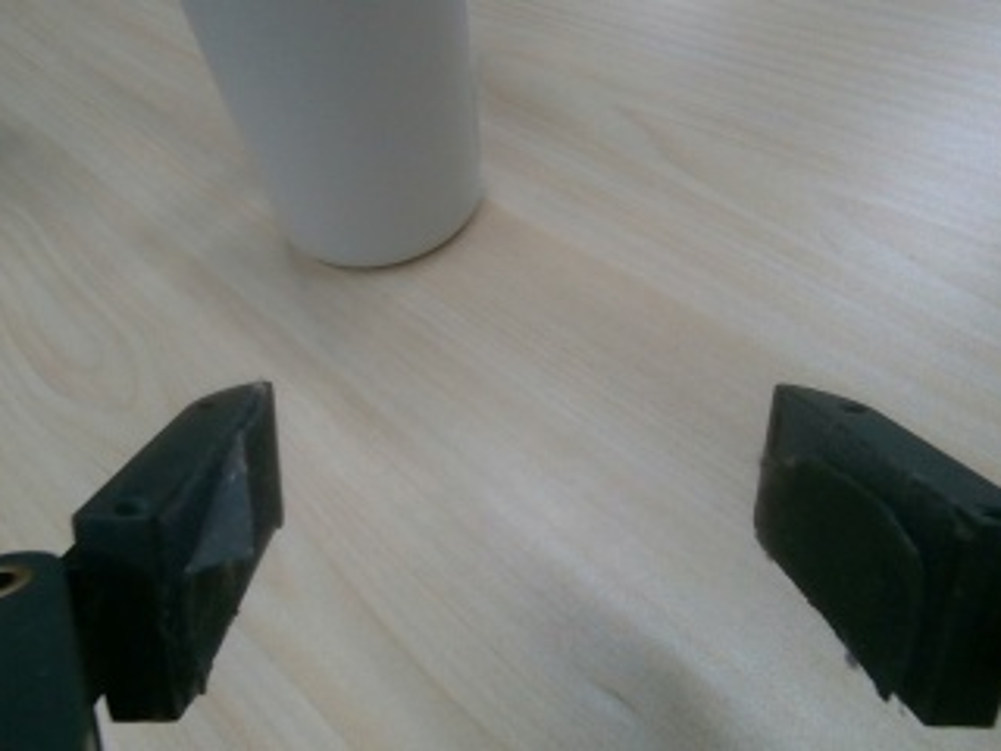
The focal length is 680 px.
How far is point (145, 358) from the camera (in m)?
0.206
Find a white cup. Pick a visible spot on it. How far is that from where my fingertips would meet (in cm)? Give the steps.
Where the fingertips would meet: at (509, 414), depth ~ 11.2 cm
White cup: at (342, 76), depth ~ 16.5 cm
Ahead = object depth - fingertip depth = 16.5 - 11.2 = 5.3 cm
Right of the fingertips ~ -3.6 cm
Down from the fingertips ~ -7.9 cm
Distance = sqrt(ahead**2 + right**2 + down**2) = sqrt(5.3**2 + (-3.6)**2 + (-7.9)**2) = 10.2 cm
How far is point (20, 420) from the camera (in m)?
0.197
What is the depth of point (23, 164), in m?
0.285
